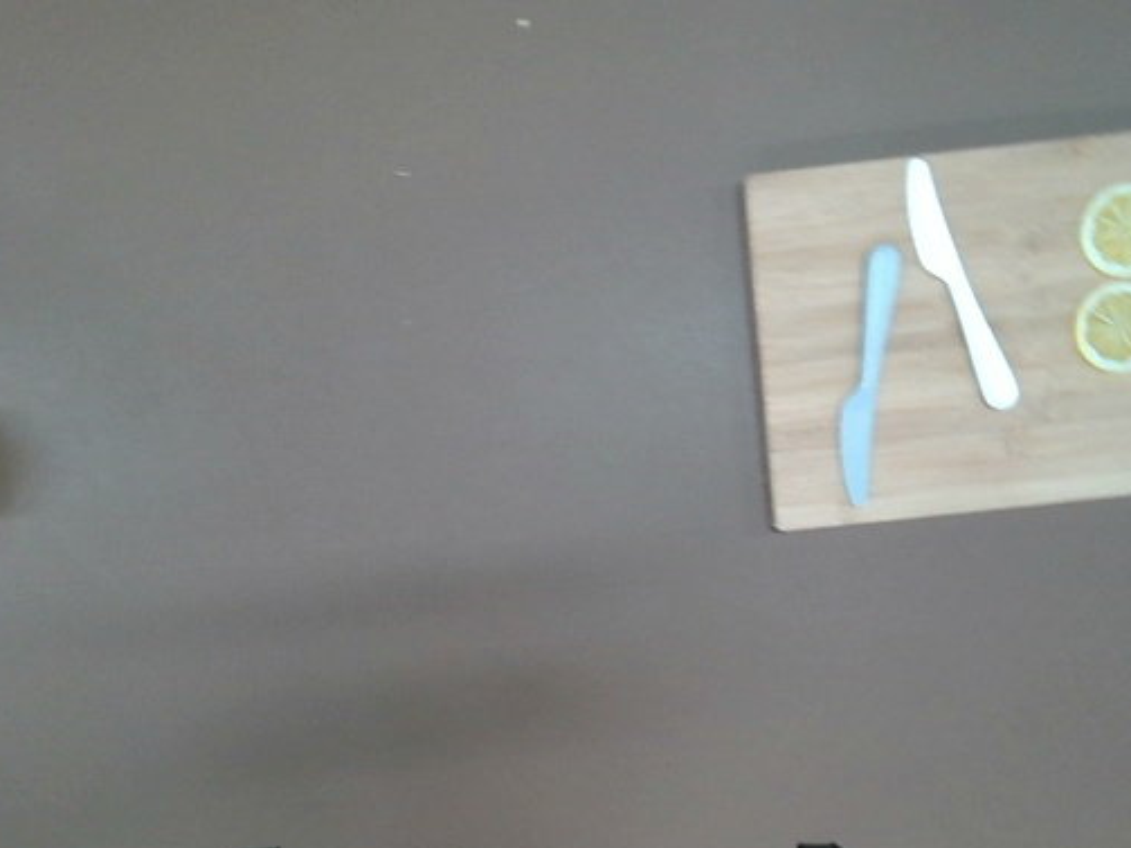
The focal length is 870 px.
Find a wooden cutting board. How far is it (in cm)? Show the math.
Pixel: (1089, 432)
Opposite edges: (992, 147), (1029, 505)
Apparent size = sqrt((1029 - 992)^2 + (505 - 147)^2) = 360 px
True size ≈ 24.1 cm
Depth = focal length * true size / apparent size = 870 * 24.1 / 360 = 58.2 cm
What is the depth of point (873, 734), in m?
0.628
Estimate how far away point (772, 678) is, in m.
0.624
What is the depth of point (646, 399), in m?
0.604
